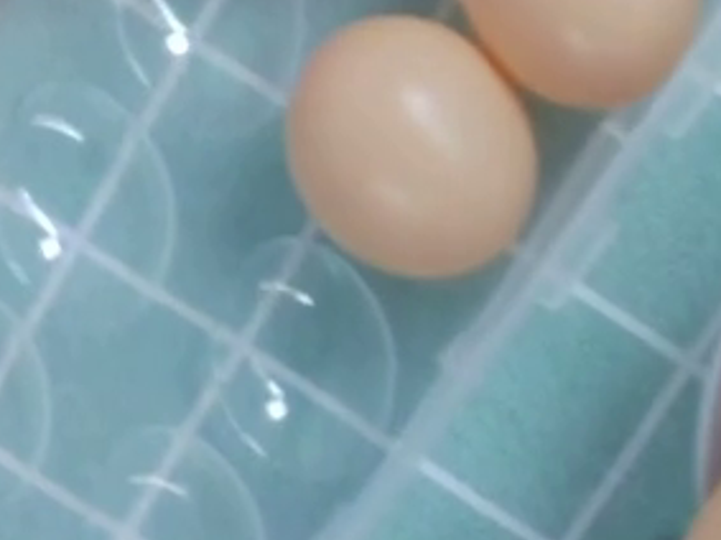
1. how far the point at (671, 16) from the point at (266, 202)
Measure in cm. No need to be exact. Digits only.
9
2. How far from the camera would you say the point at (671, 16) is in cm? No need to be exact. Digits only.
26
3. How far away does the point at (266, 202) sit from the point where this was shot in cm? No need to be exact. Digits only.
31
